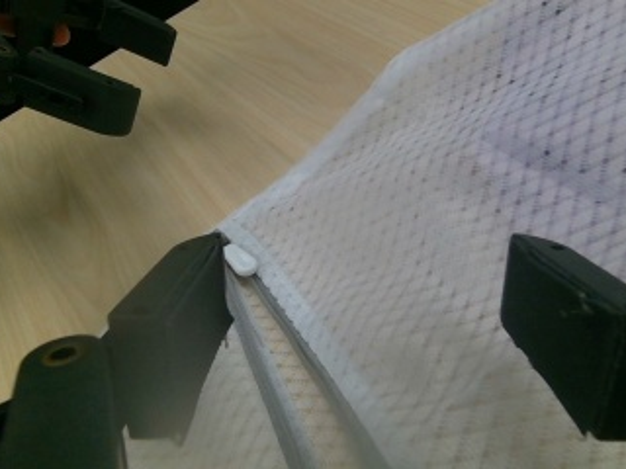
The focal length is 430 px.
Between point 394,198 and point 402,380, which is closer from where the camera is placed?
point 402,380

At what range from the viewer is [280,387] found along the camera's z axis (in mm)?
161

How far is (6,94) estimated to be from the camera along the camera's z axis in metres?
0.188

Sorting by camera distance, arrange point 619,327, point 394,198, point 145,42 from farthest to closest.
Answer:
point 145,42 > point 394,198 > point 619,327

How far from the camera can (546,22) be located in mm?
170

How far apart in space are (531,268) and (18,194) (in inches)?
12.62

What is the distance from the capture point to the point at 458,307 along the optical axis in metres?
0.149

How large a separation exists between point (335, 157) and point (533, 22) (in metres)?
0.102

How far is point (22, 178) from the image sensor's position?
0.302m

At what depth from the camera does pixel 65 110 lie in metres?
0.196

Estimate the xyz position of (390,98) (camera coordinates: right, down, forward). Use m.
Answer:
(0.037, -0.064, 0.199)

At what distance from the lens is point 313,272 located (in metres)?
0.188

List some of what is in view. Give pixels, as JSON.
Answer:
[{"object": "mesh", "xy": [460, 196]}]

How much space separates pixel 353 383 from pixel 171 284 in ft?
0.309

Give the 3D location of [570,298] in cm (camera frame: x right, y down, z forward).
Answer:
(4.6, 1.1, 7.5)

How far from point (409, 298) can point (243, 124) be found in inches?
6.35

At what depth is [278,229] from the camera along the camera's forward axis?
0.208 m

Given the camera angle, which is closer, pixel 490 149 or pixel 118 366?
pixel 118 366
